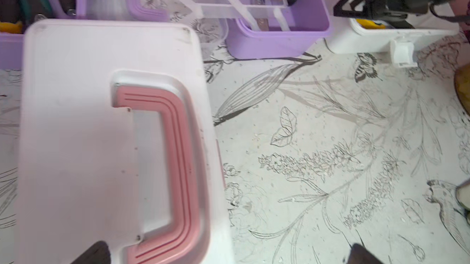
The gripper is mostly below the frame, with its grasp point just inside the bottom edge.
**Question:** remaining fingertip advance to the closed light blue toolbox at column 76, row 134?
(a) 86 millimeters
(b) 172 millimeters
(c) 345 millimeters
(d) 43 millimeters
**Answer:** a

**Question:** side-to-side offset of the closed light blue toolbox at column 76, row 134 from fingertips
(a) left 109 millimeters
(b) right 109 millimeters
**Answer:** a

